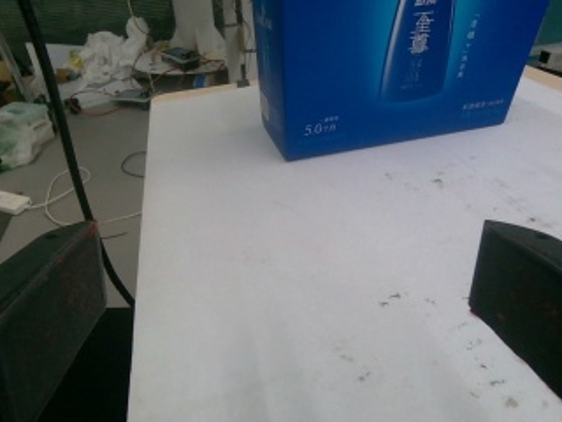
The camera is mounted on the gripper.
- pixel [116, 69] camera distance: 3214mm
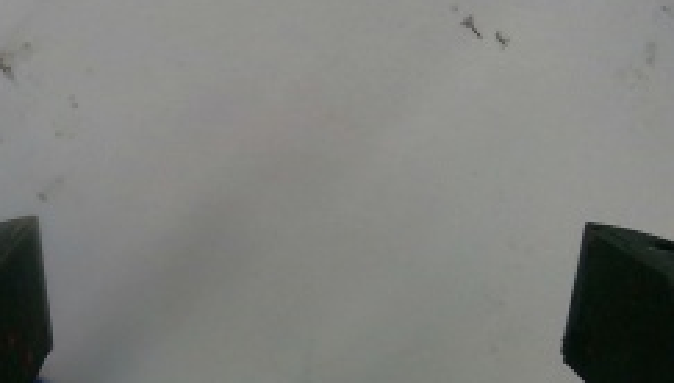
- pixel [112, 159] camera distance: 187mm
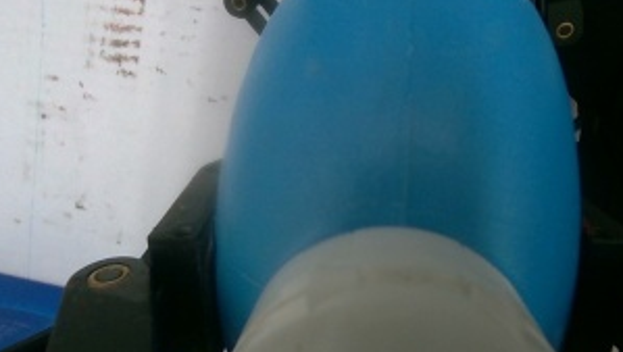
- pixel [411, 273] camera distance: 57mm
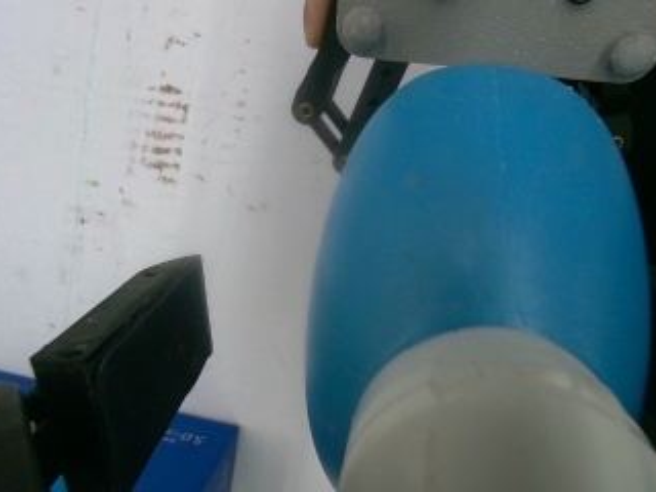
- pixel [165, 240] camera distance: 356mm
